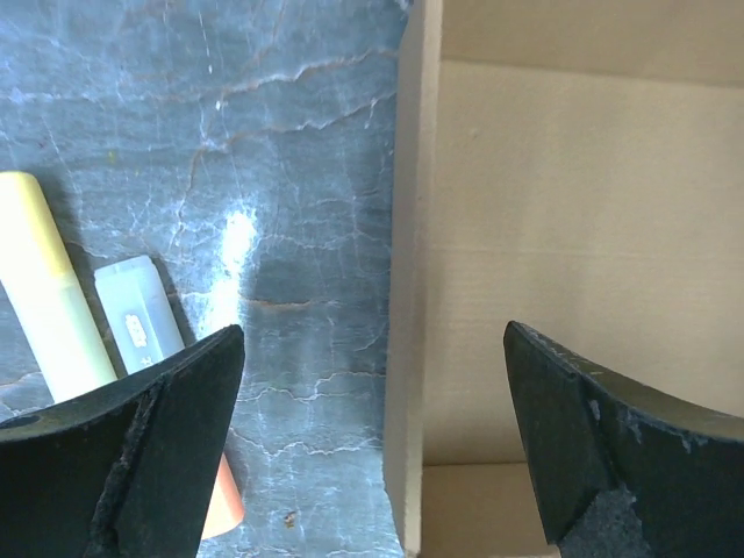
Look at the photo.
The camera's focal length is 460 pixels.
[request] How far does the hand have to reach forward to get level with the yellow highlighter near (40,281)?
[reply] 1.0 in
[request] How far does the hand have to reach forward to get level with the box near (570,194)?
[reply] 3.1 in
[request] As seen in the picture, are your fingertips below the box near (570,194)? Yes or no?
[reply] yes
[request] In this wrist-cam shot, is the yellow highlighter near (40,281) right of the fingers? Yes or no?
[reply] no
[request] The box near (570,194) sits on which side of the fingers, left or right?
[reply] right
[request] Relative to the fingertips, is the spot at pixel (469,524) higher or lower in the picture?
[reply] lower
